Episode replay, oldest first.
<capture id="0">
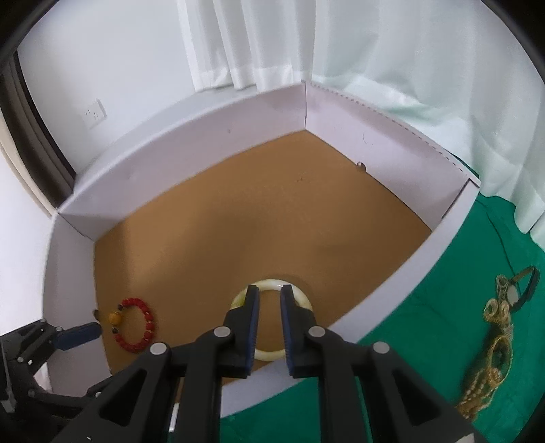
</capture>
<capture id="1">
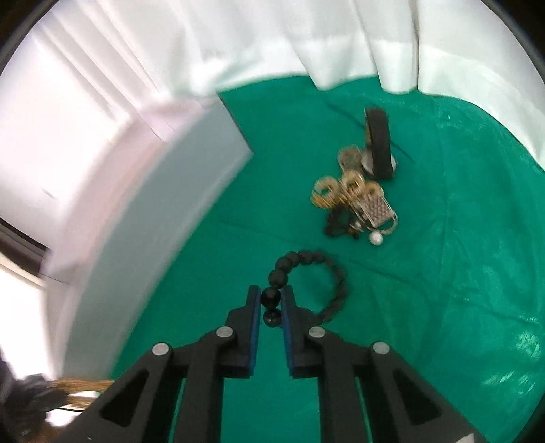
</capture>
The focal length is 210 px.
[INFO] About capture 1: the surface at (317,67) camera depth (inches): 9.7
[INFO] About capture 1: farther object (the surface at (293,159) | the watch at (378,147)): surface at (293,159)
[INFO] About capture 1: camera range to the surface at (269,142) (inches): 9.6
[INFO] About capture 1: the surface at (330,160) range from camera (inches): 7.9
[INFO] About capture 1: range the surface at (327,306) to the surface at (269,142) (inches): 7.8
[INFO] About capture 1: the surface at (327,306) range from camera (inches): 5.6
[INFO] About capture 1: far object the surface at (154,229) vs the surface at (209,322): surface at (154,229)
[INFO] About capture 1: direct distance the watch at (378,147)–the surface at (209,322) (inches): 8.4
